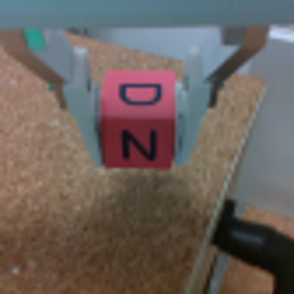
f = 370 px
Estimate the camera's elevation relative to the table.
It's 0.170 m up.
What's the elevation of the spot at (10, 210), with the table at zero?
It's 0.000 m up.
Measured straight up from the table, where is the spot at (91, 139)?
It's 0.054 m up.
